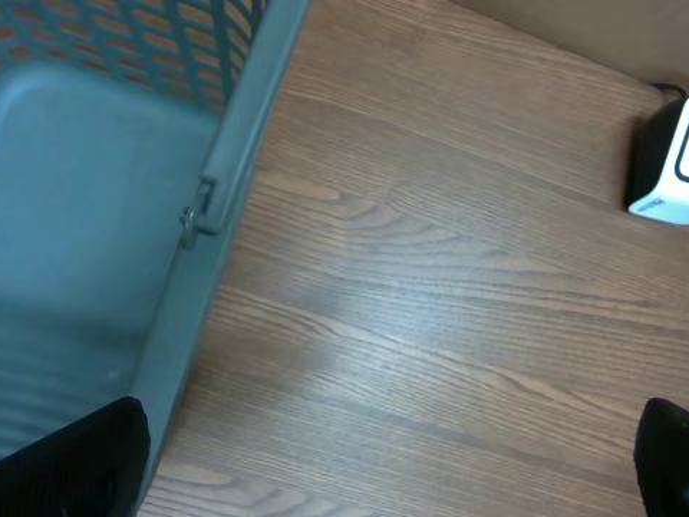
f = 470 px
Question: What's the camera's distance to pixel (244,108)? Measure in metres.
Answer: Roughly 0.189 metres.

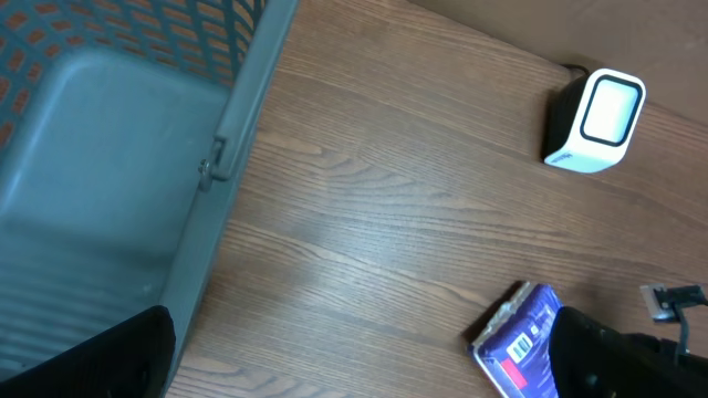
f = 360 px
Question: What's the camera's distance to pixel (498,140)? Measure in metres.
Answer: Roughly 0.523 metres.

